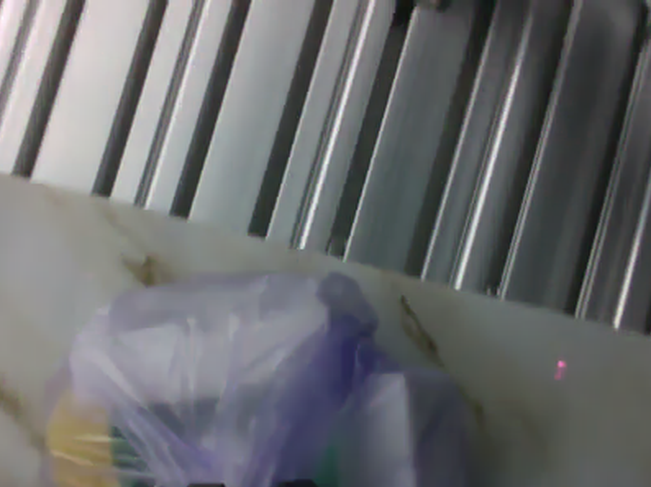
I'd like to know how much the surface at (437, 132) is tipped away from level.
3°
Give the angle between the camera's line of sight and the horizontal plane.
84°
